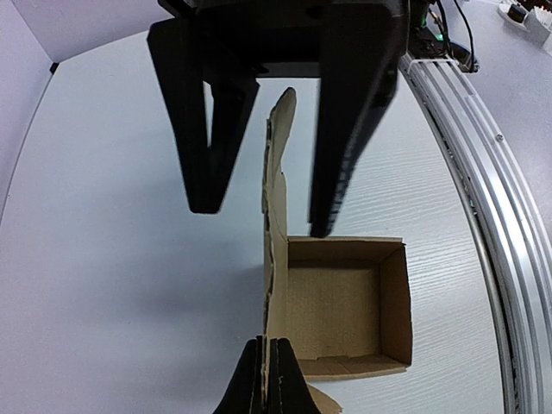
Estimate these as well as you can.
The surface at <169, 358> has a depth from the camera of 10.6 inches.
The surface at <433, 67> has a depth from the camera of 15.5 inches.
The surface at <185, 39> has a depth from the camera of 3.6 inches.
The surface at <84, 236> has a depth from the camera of 13.3 inches.
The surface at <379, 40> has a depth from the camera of 2.8 inches.
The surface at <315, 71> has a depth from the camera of 5.0 inches.
